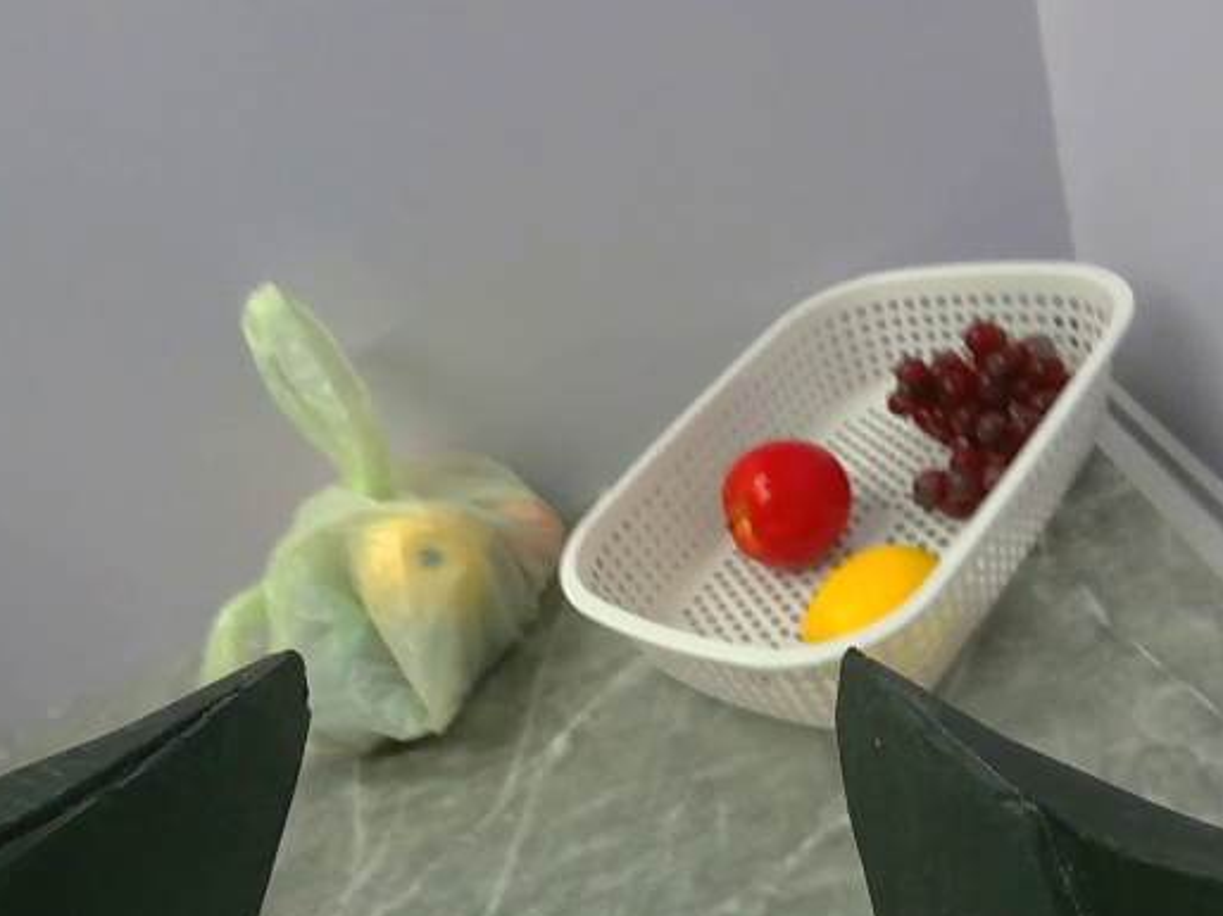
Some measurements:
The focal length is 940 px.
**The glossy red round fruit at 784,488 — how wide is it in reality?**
7.6 cm

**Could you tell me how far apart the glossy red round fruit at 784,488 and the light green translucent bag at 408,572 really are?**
23.4 cm

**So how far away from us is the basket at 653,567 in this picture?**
60.8 cm

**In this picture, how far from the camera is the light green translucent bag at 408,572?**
57.6 cm

